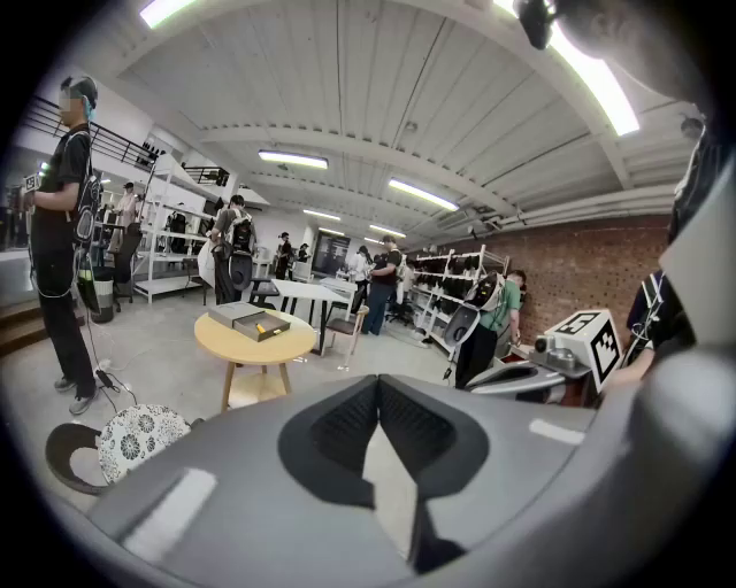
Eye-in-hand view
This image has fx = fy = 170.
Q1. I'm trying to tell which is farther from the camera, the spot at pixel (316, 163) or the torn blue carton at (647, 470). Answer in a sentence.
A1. I can't answer that: there isn't a torn blue carton in the photo.

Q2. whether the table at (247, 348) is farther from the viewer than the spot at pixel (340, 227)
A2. no

